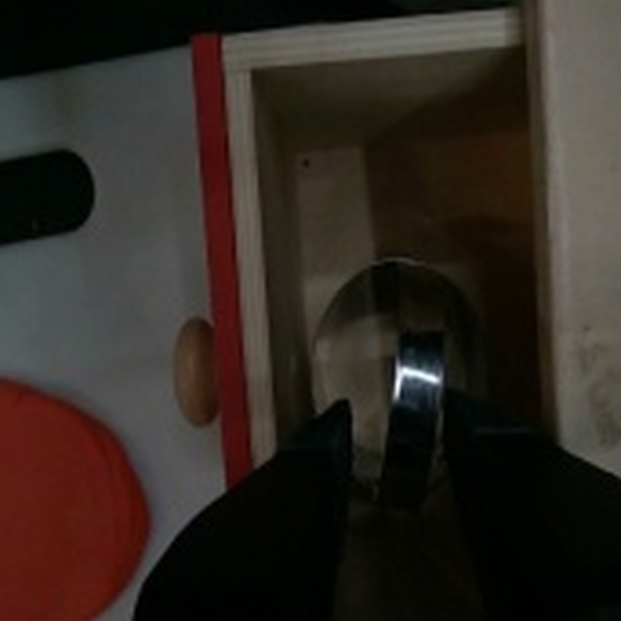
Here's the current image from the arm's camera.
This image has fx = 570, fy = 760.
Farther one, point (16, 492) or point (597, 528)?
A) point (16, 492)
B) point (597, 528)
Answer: A
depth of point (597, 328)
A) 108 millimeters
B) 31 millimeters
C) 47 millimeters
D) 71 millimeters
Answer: A
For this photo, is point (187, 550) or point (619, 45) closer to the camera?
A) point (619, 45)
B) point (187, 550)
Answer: B
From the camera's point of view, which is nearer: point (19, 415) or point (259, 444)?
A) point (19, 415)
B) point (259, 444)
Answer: B
